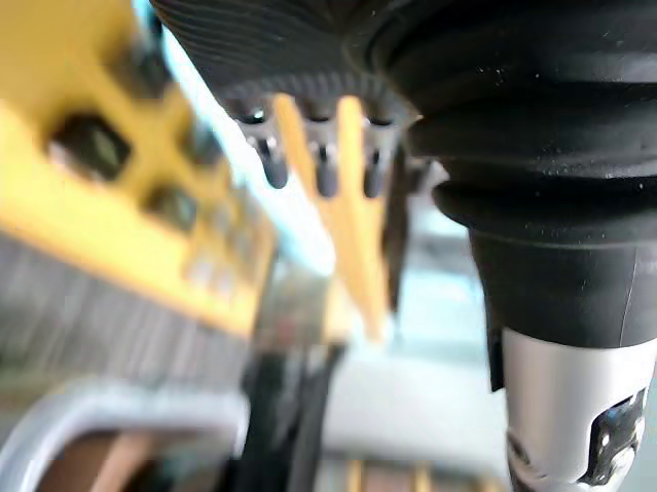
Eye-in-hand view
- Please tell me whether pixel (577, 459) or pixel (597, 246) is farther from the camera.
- Pixel (577, 459)
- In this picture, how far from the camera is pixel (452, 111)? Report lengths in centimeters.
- 6.0 cm
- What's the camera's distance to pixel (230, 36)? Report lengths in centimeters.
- 7.7 cm
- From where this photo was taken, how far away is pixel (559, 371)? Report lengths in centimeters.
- 8.1 cm
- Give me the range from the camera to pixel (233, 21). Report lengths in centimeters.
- 7.3 cm
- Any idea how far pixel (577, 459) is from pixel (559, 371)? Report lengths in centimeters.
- 3.9 cm
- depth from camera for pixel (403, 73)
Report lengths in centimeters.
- 6.5 cm
